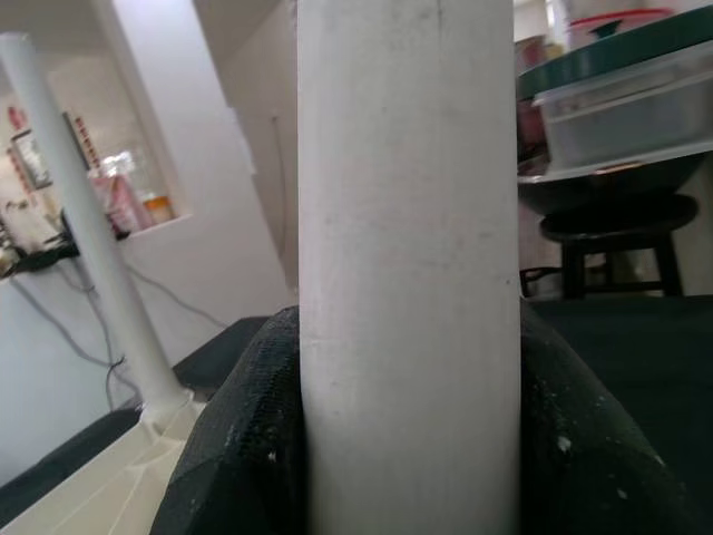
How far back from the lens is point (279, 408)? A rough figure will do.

6 centimetres

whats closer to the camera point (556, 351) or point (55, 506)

point (556, 351)

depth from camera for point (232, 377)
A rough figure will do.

7 centimetres

